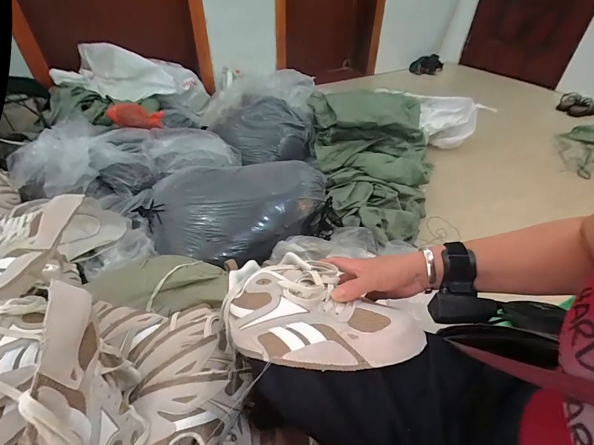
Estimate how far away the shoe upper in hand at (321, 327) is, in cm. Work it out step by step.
Endpoints: (225, 297), (426, 344)
Actual span: about 25.7 cm
Span in pixels = sqrt((426 - 225)^2 + (344 - 297)^2) = 206 px
Focal length: about 310 px
Distance from the camera = focal length * actual span / span in pixels = 310 * 25.7 / 206 = 38.7 cm
